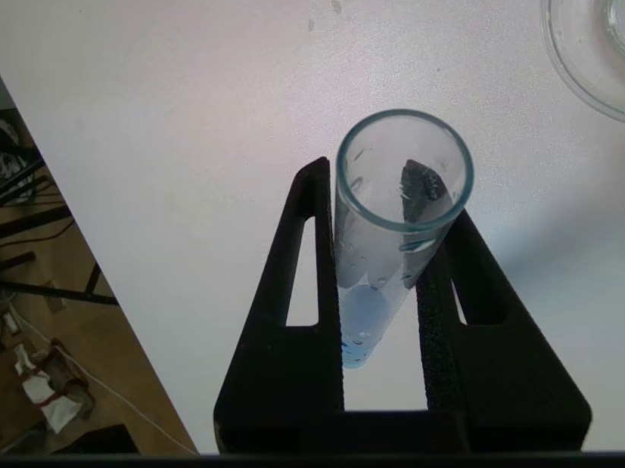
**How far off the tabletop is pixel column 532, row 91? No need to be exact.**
about 0 mm

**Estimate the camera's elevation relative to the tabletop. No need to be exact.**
about 241 mm

